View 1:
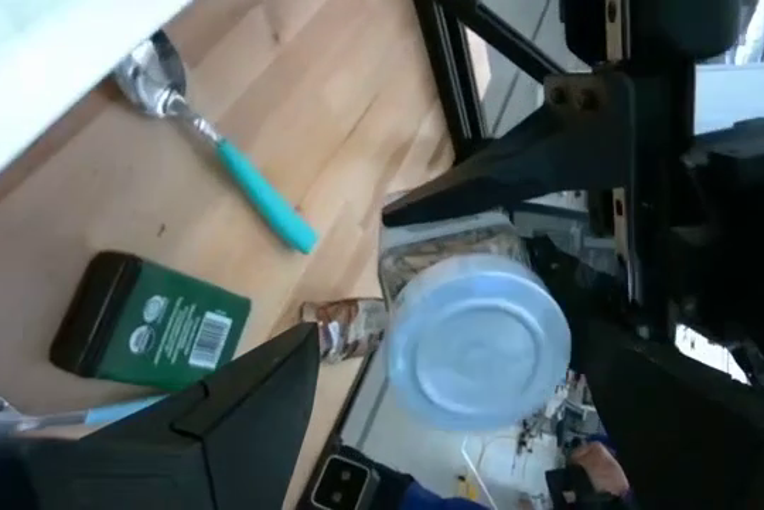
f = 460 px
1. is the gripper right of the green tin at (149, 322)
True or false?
True.
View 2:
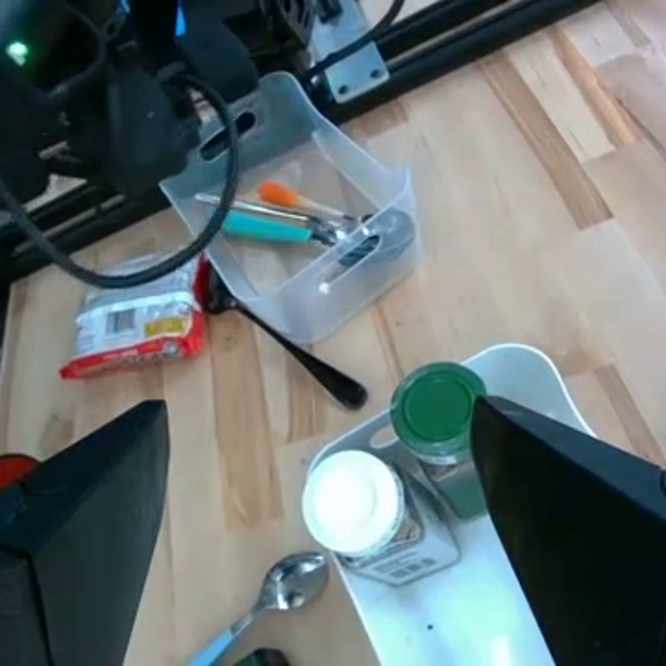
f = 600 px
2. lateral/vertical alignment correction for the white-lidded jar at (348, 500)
Right by 21 millimeters; down by 107 millimeters.
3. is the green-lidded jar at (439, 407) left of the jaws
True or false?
False.
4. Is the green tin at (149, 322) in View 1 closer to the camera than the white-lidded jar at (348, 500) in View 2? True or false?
True.
